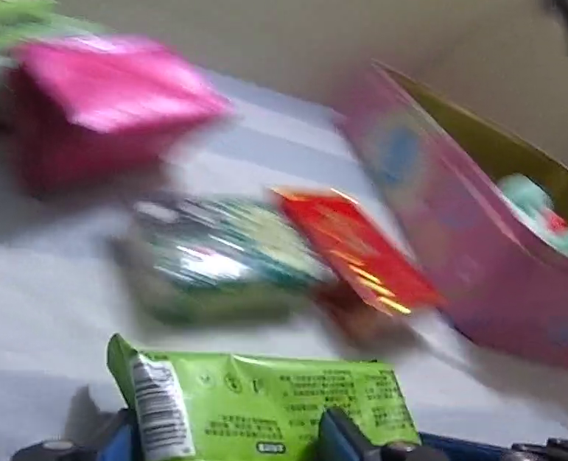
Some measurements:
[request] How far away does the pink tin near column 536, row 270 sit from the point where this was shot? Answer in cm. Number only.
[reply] 26.8
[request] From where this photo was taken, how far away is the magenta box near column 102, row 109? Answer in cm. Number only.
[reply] 21.1
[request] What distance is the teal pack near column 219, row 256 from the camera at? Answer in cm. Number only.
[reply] 21.0
